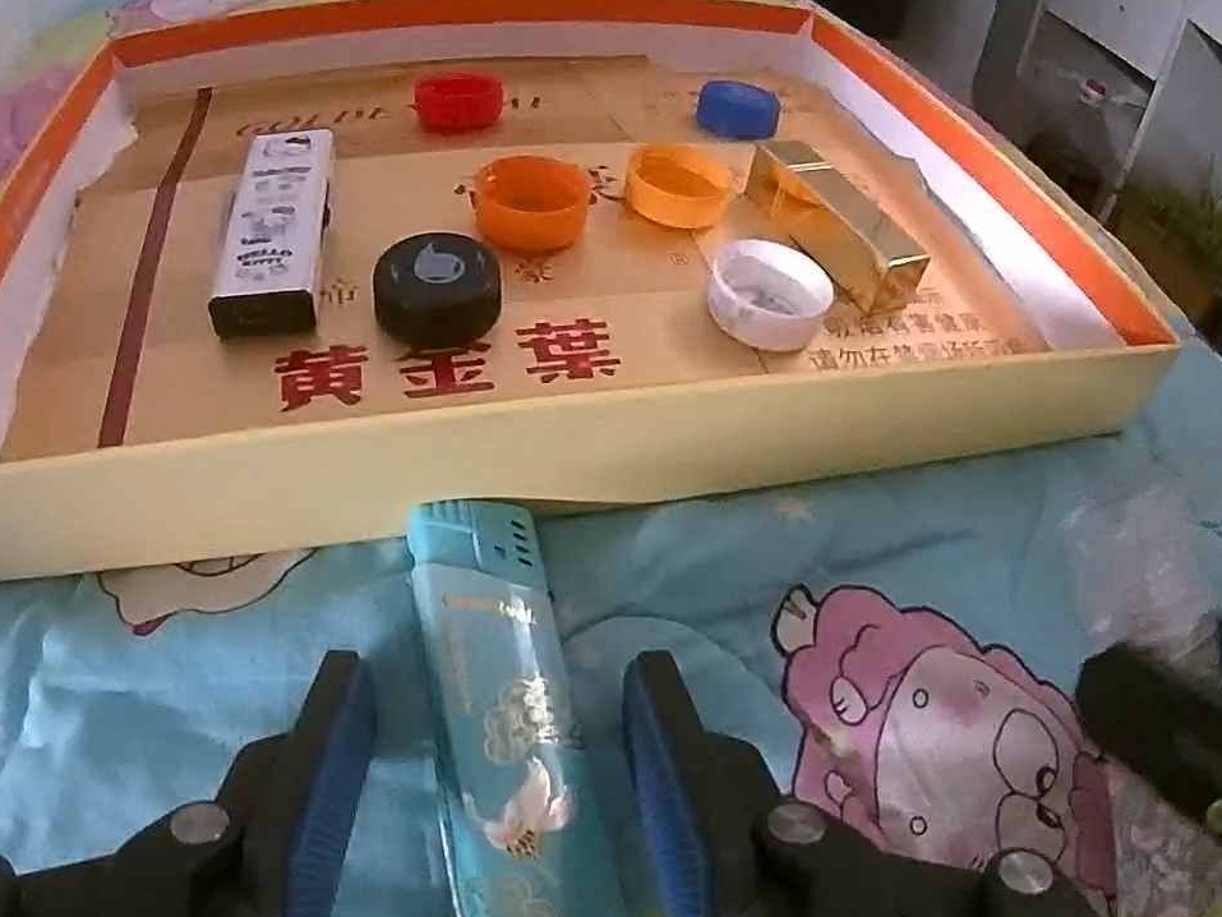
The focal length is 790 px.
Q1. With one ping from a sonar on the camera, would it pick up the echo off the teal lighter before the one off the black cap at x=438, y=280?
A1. yes

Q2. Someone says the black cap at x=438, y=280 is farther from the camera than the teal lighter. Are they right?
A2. yes

